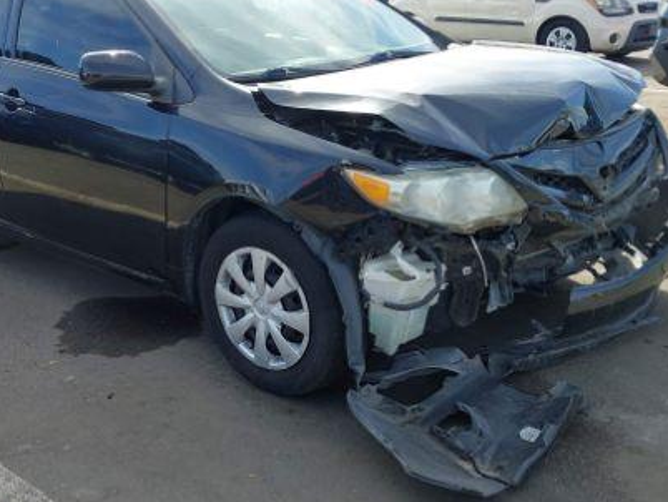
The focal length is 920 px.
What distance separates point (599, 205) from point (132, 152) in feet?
6.38

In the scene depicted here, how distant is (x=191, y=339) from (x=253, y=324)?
69cm

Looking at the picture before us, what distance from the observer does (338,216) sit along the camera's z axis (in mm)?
3294

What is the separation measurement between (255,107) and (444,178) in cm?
82

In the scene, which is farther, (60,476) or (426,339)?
(426,339)

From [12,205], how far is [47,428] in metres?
1.59

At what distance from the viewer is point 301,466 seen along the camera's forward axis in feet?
10.7

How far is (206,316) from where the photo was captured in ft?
12.7

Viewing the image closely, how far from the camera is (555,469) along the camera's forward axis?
127 inches

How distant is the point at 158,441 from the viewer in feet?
11.3

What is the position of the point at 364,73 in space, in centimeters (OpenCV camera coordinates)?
(13, -76, 394)

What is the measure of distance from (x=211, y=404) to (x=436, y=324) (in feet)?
3.18

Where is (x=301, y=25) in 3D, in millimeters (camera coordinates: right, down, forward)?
(-155, -1078, 4362)

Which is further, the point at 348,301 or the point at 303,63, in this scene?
the point at 303,63

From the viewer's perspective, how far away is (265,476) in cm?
320

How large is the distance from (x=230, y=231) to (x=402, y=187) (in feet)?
2.59

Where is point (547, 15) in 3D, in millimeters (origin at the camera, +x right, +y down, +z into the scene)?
(2918, -3225, 12699)

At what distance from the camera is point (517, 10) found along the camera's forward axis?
1291cm

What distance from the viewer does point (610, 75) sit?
13.5 feet

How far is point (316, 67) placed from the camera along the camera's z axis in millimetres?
4049
